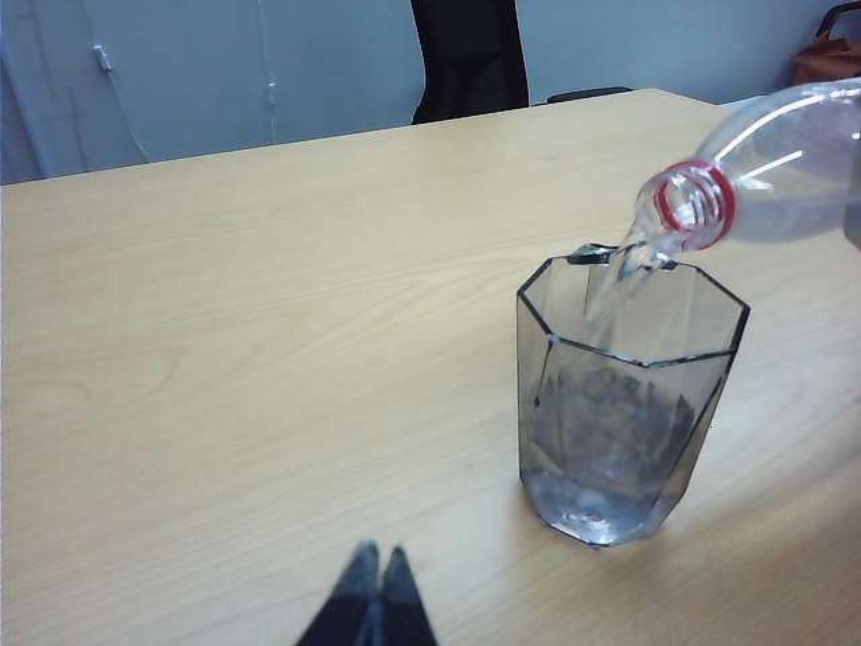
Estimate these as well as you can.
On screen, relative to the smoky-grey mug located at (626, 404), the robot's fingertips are lower.
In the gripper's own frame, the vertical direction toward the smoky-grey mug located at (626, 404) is down.
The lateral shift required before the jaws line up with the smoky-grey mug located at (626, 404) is 7 cm to the right.
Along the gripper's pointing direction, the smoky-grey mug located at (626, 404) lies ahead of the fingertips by 11 cm.
